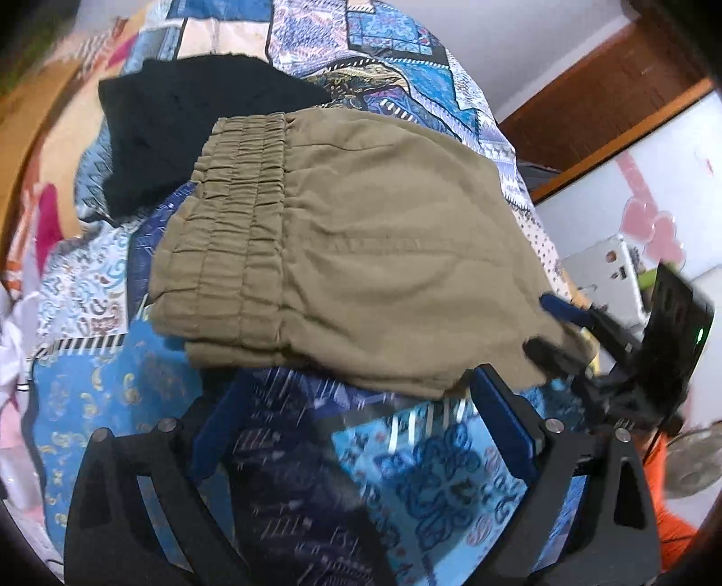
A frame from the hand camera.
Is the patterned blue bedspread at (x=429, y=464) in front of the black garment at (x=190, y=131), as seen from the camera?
yep
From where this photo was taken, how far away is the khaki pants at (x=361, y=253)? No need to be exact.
5 in
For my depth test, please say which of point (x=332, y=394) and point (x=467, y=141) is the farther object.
point (x=467, y=141)
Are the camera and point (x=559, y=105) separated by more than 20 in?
yep
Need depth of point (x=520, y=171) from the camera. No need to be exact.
59 in
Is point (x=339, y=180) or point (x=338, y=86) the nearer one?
point (x=339, y=180)
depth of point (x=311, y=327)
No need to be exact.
4 in
